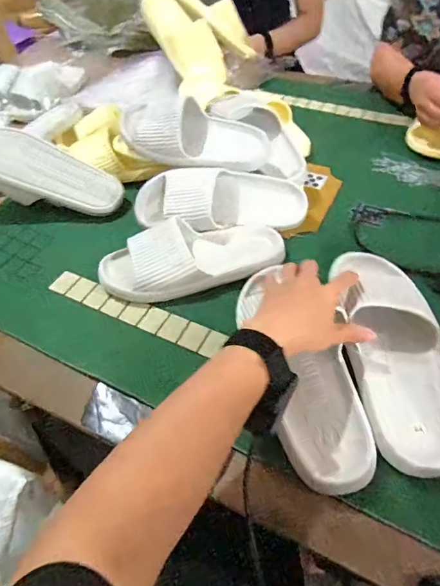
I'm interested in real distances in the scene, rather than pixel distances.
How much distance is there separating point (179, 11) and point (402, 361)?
0.850 metres

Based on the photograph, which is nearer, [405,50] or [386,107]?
[405,50]

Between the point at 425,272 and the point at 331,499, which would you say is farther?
the point at 425,272

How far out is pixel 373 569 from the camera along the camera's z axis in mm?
370

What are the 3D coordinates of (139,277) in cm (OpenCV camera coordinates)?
(-11.0, -2.1, 56.5)

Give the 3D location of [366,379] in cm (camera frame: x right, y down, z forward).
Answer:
(16.2, 9.5, 45.9)

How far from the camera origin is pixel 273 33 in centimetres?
112.3

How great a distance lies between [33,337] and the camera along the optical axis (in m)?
0.536

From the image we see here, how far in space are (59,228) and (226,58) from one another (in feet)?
1.850

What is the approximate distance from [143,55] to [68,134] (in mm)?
464

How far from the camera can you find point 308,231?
0.656 meters

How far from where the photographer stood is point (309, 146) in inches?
30.77

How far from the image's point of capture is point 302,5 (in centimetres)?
107.4

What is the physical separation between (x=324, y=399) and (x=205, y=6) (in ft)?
2.830

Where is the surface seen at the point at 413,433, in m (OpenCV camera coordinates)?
(0.195, 0.141, 0.420)

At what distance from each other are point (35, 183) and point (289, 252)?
419 mm

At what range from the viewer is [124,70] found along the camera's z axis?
1.026m

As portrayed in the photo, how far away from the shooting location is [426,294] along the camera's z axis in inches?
21.68

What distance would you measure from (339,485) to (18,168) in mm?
640

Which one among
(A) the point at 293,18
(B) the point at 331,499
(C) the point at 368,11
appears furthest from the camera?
(C) the point at 368,11

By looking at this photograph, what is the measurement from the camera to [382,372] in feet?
1.519

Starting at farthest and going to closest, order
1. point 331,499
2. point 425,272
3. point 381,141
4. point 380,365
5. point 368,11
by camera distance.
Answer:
point 368,11
point 381,141
point 425,272
point 380,365
point 331,499

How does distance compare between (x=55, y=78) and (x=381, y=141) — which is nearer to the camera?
(x=381, y=141)
